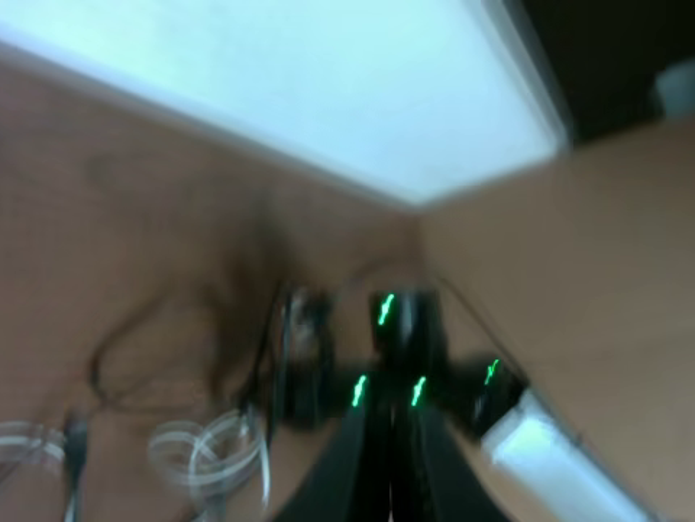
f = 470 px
Input: If I'm looking through this camera, how far away is the point at (x=694, y=115)?
[A] 15.1 cm [B] 83.8 cm [C] 26.7 cm [D] 47.3 cm
Output: [B]
Input: How far is the point at (x=232, y=348) from me, looking through this camera?
[A] 56.5 cm [B] 12.6 cm [C] 26.7 cm [D] 119.6 cm
Output: [A]
Input: Need the camera-distance difference: the point at (x=618, y=247) minus the point at (x=582, y=58).
[A] 13.6 cm [B] 8.8 cm [C] 32.6 cm [D] 21.1 cm
Output: [D]
Input: Please estimate how far the point at (x=232, y=348) lies from the point at (x=582, y=58).
[A] 65.3 cm [B] 153.2 cm [C] 100.0 cm
Output: [A]
Input: distance camera the point at (x=519, y=126)
[A] 276.7 cm [B] 151.6 cm [C] 83.0 cm [D] 505.1 cm
Output: [C]
Input: How much distance separates the camera from the point at (x=225, y=35)?
[A] 128.3 cm [B] 207.6 cm [C] 49.1 cm [D] 79.3 cm
Output: [C]
